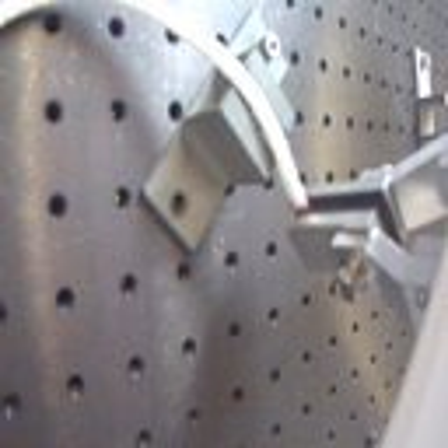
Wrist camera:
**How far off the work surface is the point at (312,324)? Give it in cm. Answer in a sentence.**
Relative to the work surface, the height of the point at (312,324) is 0.0 cm.

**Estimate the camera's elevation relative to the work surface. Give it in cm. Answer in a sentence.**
The camera is 12.9 cm above the work surface.

